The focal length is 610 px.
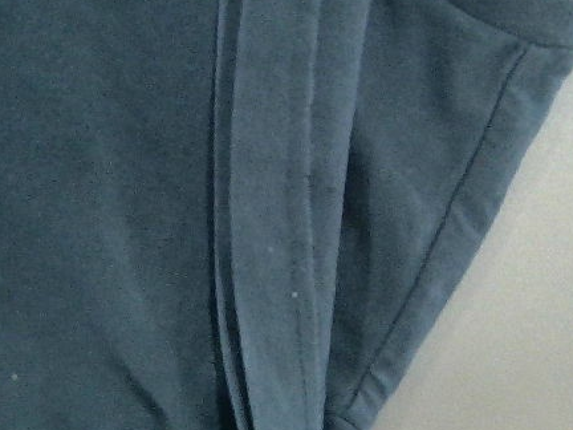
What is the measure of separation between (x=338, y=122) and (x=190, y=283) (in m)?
0.062

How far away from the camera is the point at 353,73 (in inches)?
6.94

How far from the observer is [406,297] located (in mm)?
184

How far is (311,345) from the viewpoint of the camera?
0.543ft

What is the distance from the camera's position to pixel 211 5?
175 mm

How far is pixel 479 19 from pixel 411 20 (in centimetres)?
2.0

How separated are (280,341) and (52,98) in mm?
90

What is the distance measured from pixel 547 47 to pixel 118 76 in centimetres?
12.9

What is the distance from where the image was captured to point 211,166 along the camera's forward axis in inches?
6.80

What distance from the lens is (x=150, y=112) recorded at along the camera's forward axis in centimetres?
17.2

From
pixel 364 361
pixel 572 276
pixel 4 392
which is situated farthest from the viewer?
pixel 572 276

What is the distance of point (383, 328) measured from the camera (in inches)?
7.17

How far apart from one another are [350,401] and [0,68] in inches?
5.31

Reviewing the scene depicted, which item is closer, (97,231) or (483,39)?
(97,231)

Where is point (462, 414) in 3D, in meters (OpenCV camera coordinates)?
(0.054, 0.061, 0.192)

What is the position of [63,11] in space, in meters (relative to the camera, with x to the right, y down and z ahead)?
(-0.062, -0.057, 0.168)

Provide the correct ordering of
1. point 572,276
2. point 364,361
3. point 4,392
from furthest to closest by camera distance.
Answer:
1. point 572,276
2. point 364,361
3. point 4,392

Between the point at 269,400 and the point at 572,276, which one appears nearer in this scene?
the point at 269,400

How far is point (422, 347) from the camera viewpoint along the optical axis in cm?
19.0

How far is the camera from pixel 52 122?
163 millimetres

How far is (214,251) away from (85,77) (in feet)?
0.197

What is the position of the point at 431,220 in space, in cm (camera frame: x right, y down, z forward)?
(4.3, 0.2, 18.6)
